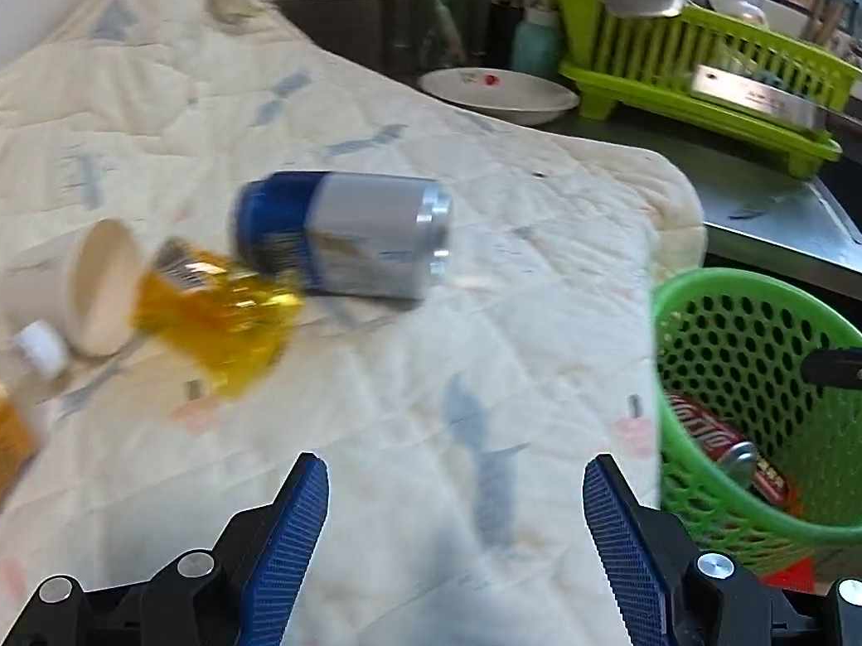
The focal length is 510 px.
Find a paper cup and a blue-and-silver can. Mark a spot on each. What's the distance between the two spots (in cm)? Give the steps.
Paper cup: at (76, 282), depth ≈ 20.3 cm
Blue-and-silver can: at (357, 233), depth ≈ 24.2 cm
Gap in the image plane ≈ 14.3 cm
Depth gap = 24.2 - 20.3 = 3.9 cm
Straight-line distance = sqrt(gap in the image plane^2 + depth gap^2) = sqrt(14.3^2 + 3.9^2) = 14.8 cm
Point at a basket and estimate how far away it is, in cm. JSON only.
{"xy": [734, 335], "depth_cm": 44.1}
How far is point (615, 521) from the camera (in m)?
0.10
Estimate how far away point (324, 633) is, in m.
0.15
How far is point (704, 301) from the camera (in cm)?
41.6
